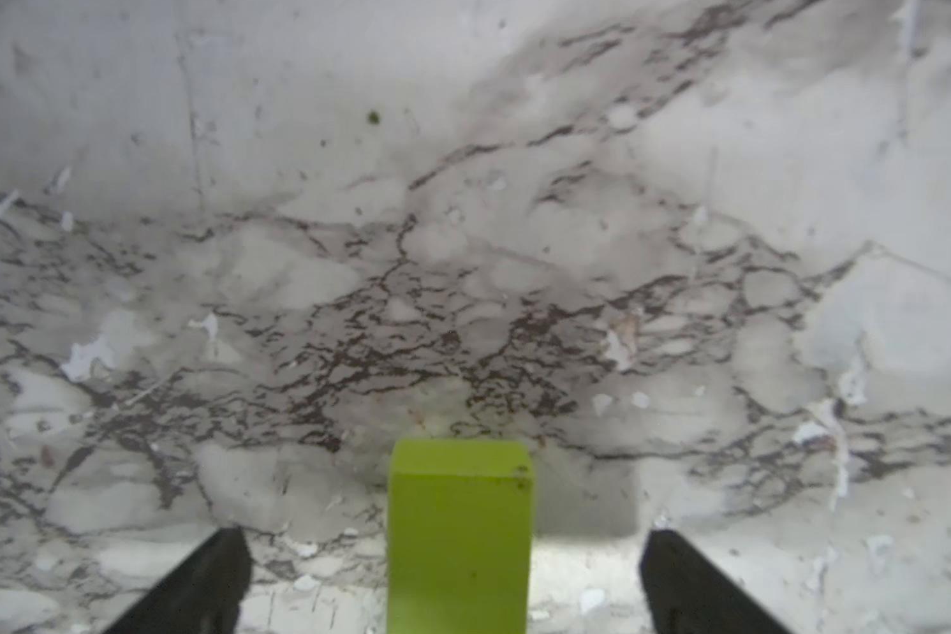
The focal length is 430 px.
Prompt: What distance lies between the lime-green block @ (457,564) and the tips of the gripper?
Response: 8 mm

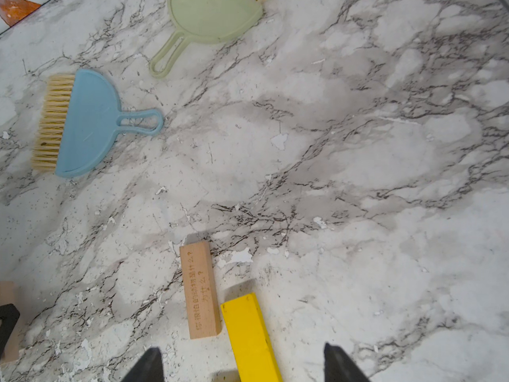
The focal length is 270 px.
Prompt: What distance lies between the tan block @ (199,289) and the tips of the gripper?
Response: 143 mm

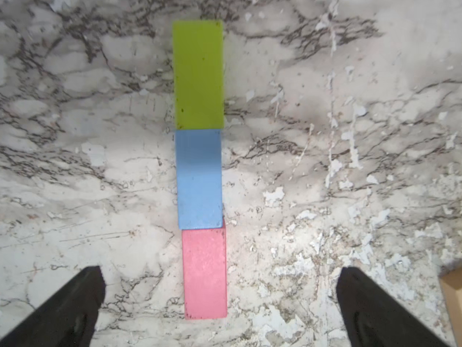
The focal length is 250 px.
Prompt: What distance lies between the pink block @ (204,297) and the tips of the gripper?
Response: 78 mm

